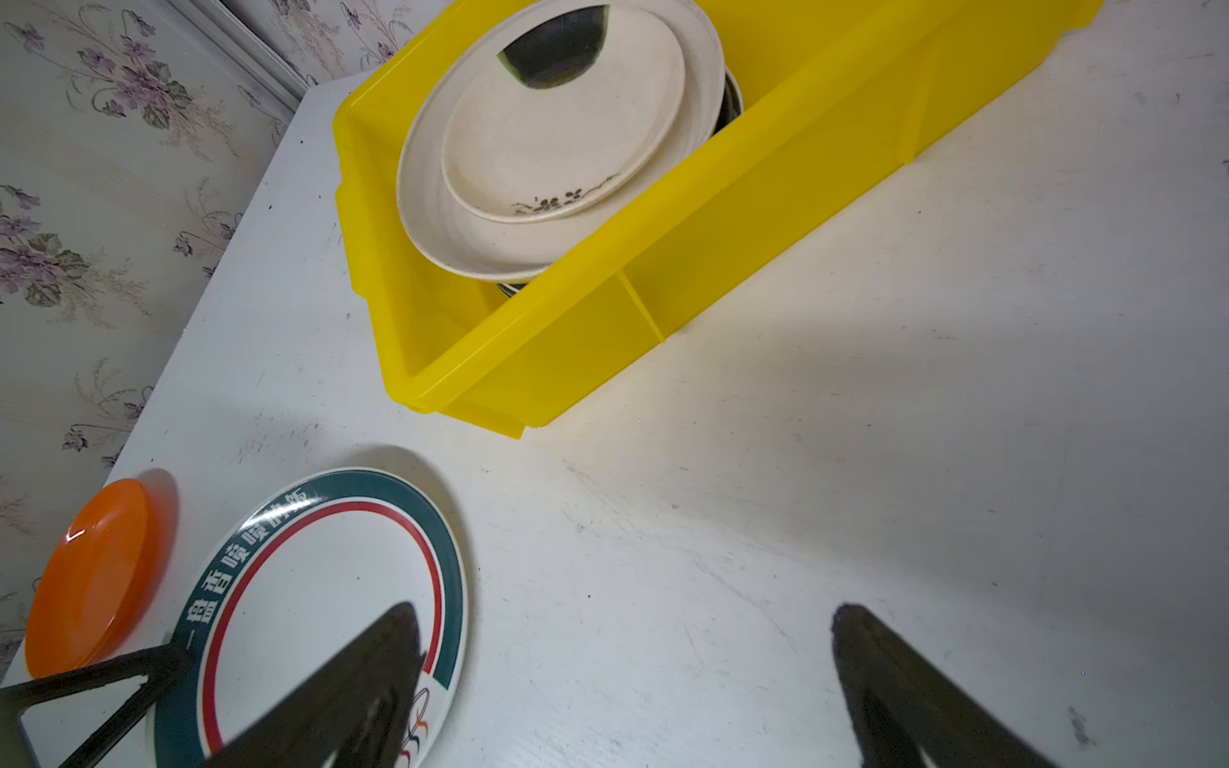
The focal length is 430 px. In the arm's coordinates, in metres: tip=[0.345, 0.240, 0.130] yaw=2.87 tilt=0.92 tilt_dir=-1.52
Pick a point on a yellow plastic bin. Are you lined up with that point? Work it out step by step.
Yellow plastic bin: pixel (859, 75)
Where the gripper would land if it went straight down: (718, 596)
Error right in the picture ≈ 0.083 m
Error up in the picture ≈ 0.165 m
Picture right, in the arm's axes = (cos(yaw), sin(yaw)) = (cos(2.87), sin(2.87)) = (-0.963, 0.268)
Picture up, in the arm's axes = (-sin(yaw), cos(yaw)) = (-0.268, -0.963)
Move = error right · picture right + error up · picture up = 0.083 · (-0.963, 0.268) + 0.165 · (-0.268, -0.963) = (-0.124, -0.137) m
New position = tip + move = (0.345, 0.240) + (-0.124, -0.137) = (0.221, 0.103) m
Length of the move = √((-0.124)² + (-0.137)²) = 0.185 m
Lined up (within 0.02 m)? 0.185 ≥ 0.02, so no
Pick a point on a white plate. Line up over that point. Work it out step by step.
White plate: pixel (565, 113)
Where the gripper would land if it went straight down: (718, 596)
Error right in the picture ≈ -0.060 m
Error up in the picture ≈ 0.255 m
Picture right, in the arm's axes = (cos(yaw), sin(yaw)) = (cos(2.87), sin(2.87)) = (-0.963, 0.268)
Picture up, in the arm's axes = (-sin(yaw), cos(yaw)) = (-0.268, -0.963)
Move = error right · picture right + error up · picture up = -0.060 · (-0.963, 0.268) + 0.255 · (-0.268, -0.963) = (-0.011, -0.262) m
New position = tip + move = (0.345, 0.240) + (-0.011, -0.262) = (0.334, -0.022) m
Length of the move = √((-0.011)² + (-0.262)²) = 0.262 m
Already lined up (within 0.02 m)? 0.262 ≥ 0.02, so no
